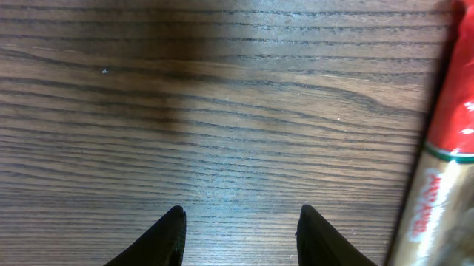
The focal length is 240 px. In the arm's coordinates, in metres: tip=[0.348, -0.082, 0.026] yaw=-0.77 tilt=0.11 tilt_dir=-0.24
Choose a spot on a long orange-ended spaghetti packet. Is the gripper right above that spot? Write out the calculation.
Long orange-ended spaghetti packet: pixel (435, 236)
Going straight down, the gripper lands at: (229, 172)
Error right in the image ≈ 0.129 m
Error up in the image ≈ -0.049 m
Image right, in the arm's axes = (cos(yaw), sin(yaw)) = (cos(-0.77), sin(-0.77)) = (0.718, -0.696)
Image up, in the arm's axes = (-sin(yaw), cos(yaw)) = (0.696, 0.718)
Move = error right × image right + error up × image up = 0.129 × (0.718, -0.696) + (-0.049) × (0.696, 0.718) = (0.059, -0.125) m
Goal = tip + move = (0.348, -0.082) + (0.059, -0.125) = (0.407, -0.207) m
Length of the move = √(0.059² + (-0.125)²) = 0.138 m
Lined up (within 0.02 m)? 0.138 ≥ 0.02, so no
